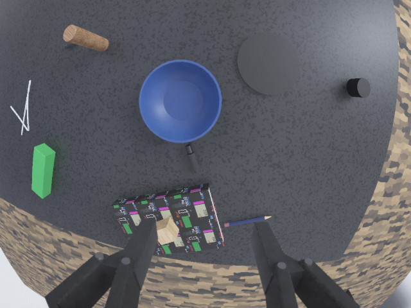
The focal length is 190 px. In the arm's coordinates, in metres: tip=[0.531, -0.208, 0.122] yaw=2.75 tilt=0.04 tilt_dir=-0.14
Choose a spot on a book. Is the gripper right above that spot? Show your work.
Book: pixel (183, 213)
Going straight down, the gripper lands at: (211, 151)
Error right in the picture ≈ -0.044 m
Error up in the picture ≈ -0.101 m
Picture right, in the arm's axes = (cos(yaw), sin(yaw)) = (cos(2.75), sin(2.75)) = (-0.924, 0.382)
Picture up, in the arm's axes = (-sin(yaw), cos(yaw)) = (-0.382, -0.924)
Move = error right × picture right + error up × picture up = -0.044 × (-0.924, 0.382) + (-0.101) × (-0.382, -0.924) = (0.079, 0.077) m
New position = tip + move = (0.531, -0.208) + (0.079, 0.077) = (0.610, -0.131) m
Distance to move = √(0.079² + 0.077²) = 0.110 m
Lined up (within 0.02 m)? 0.110 ≥ 0.02, so no
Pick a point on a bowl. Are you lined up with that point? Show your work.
Bowl: pixel (180, 101)
Going straight down, the gripper lands at: (211, 151)
Error right in the picture ≈ -0.050 m
Error up in the picture ≈ 0.078 m
Picture right, in the arm's axes = (cos(yaw), sin(yaw)) = (cos(2.75), sin(2.75)) = (-0.924, 0.382)
Picture up, in the arm's axes = (-sin(yaw), cos(yaw)) = (-0.382, -0.924)
Move = error right × picture right + error up × picture up = -0.050 × (-0.924, 0.382) + 0.078 × (-0.382, -0.924) = (0.016, -0.091) m
New position = tip + move = (0.531, -0.208) + (0.016, -0.091) = (0.547, -0.299) m
Distance to move = √(0.016² + (-0.091)²) = 0.092 m
Lined up (within 0.02 m)? 0.092 ≥ 0.02, so no
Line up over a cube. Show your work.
Cube: pixel (167, 231)
Going straight down, the gripper lands at: (211, 151)
Error right in the picture ≈ -0.066 m
Error up in the picture ≈ -0.119 m
Picture right, in the arm's axes = (cos(yaw), sin(yaw)) = (cos(2.75), sin(2.75)) = (-0.924, 0.382)
Picture up, in the arm's axes = (-sin(yaw), cos(yaw)) = (-0.382, -0.924)
Move = error right × picture right + error up × picture up = -0.066 × (-0.924, 0.382) + (-0.119) × (-0.382, -0.924) = (0.106, 0.085) m
New position = tip + move = (0.531, -0.208) + (0.106, 0.085) = (0.637, -0.123) m
Distance to move = √(0.106² + 0.085²) = 0.136 m
Already lined up (within 0.02 m)? 0.136 ≥ 0.02, so no
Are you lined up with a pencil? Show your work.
Pencil: pixel (246, 221)
Going straight down, the gripper lands at: (211, 151)
Error right in the picture ≈ 0.067 m
Error up in the picture ≈ -0.127 m
Picture right, in the arm's axes = (cos(yaw), sin(yaw)) = (cos(2.75), sin(2.75)) = (-0.924, 0.382)
Picture up, in the arm's axes = (-sin(yaw), cos(yaw)) = (-0.382, -0.924)
Move = error right × picture right + error up × picture up = 0.067 × (-0.924, 0.382) + (-0.127) × (-0.382, -0.924) = (-0.013, 0.143) m
New position = tip + move = (0.531, -0.208) + (-0.013, 0.143) = (0.518, -0.065) m
Distance to move = √((-0.013)² + 0.143²) = 0.144 m
Lined up (within 0.02 m)? 0.144 ≥ 0.02, so no
